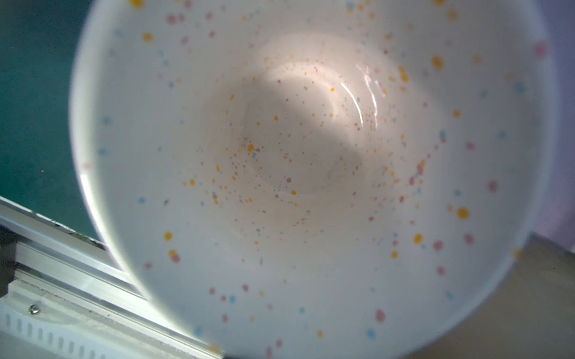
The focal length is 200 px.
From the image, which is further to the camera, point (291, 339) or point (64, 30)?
point (64, 30)

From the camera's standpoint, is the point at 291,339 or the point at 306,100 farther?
the point at 306,100

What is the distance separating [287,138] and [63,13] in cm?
16.4

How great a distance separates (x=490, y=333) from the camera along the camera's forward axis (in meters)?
0.160

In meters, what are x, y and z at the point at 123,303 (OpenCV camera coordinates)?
(-0.150, 0.118, 0.183)

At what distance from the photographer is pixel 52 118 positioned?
14.6 centimetres

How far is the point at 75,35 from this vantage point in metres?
0.132

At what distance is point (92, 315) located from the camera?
0.189 metres

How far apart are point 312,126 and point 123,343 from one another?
26.2cm

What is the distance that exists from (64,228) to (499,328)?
1.192 feet

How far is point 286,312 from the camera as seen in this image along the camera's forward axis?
5.3cm

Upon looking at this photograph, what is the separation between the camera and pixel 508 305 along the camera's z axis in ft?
0.501

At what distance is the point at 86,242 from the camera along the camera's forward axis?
0.565 ft

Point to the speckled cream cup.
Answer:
(311, 156)

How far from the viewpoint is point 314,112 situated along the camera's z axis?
0.109 meters

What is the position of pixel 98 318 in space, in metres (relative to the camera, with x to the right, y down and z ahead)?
(-0.179, 0.135, 0.189)

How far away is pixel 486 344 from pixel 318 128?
21.7cm
